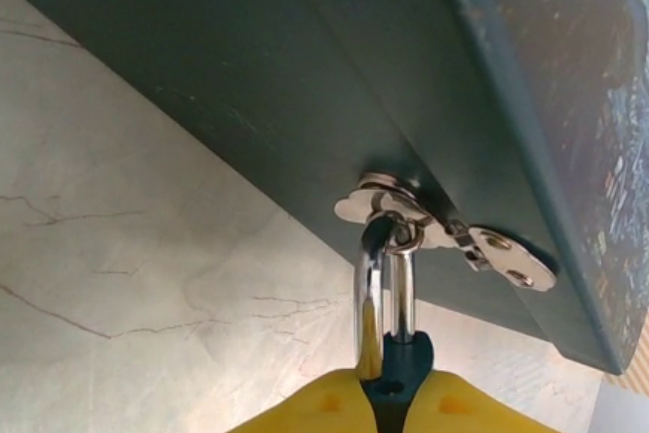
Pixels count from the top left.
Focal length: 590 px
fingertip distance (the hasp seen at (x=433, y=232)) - 29 millimeters
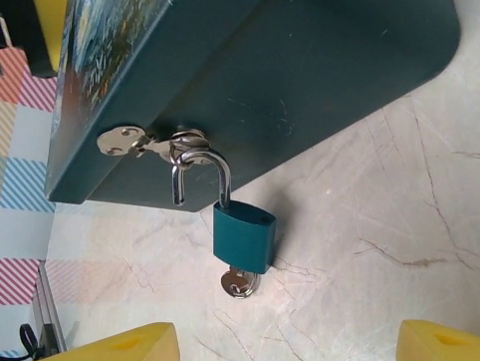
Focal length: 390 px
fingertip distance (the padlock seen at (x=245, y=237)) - 58 millimeters
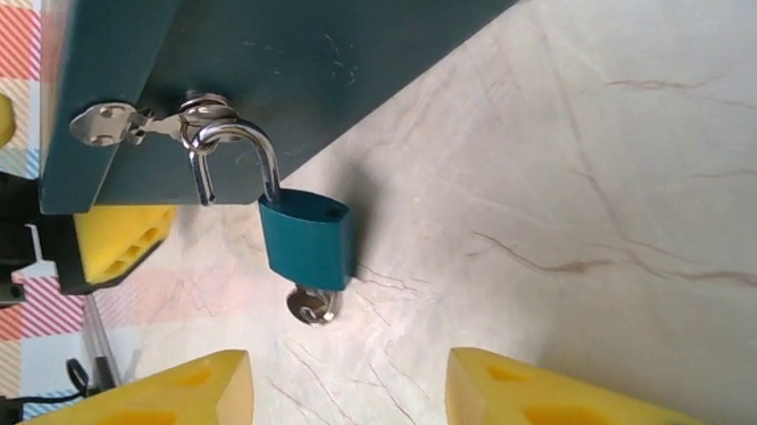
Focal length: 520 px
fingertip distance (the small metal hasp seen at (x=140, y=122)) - 69 millimeters
